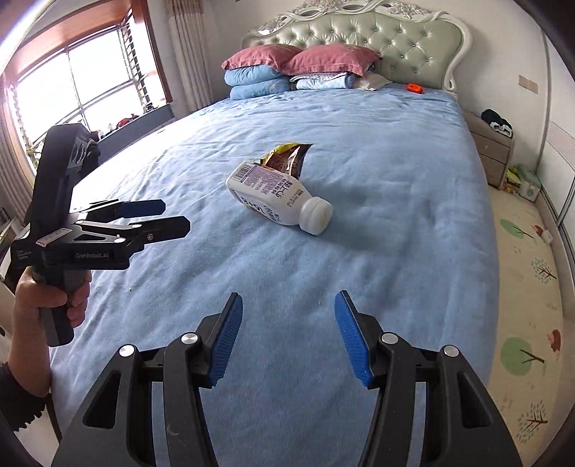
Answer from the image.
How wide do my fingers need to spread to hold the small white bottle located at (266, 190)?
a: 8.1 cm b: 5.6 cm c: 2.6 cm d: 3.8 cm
b
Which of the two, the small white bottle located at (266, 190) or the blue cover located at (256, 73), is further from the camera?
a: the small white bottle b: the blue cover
b
